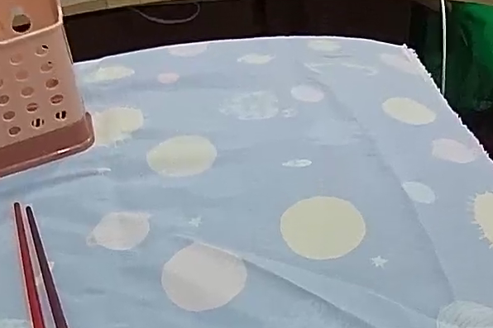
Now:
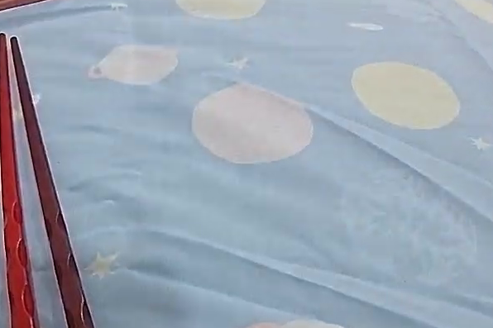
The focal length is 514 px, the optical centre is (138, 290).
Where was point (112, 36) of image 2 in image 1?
[100, 204]
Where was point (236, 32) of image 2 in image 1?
[193, 190]
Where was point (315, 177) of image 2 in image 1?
[246, 315]
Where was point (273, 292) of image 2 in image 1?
out of view
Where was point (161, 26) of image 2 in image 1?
[137, 189]
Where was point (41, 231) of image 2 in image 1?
out of view
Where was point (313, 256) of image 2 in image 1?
out of view
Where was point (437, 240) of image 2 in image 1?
out of view
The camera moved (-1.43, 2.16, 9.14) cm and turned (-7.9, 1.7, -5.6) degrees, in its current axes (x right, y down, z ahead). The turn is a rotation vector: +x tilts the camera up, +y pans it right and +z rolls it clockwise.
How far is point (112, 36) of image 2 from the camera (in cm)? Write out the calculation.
In image 1: (100, 204)
Lens distortion: too large to triangulate
Estimated depth ~ 23.9 cm
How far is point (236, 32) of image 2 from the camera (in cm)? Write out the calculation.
In image 1: (193, 190)
Lens distortion: too large to triangulate
Estimated depth ~ 23.3 cm
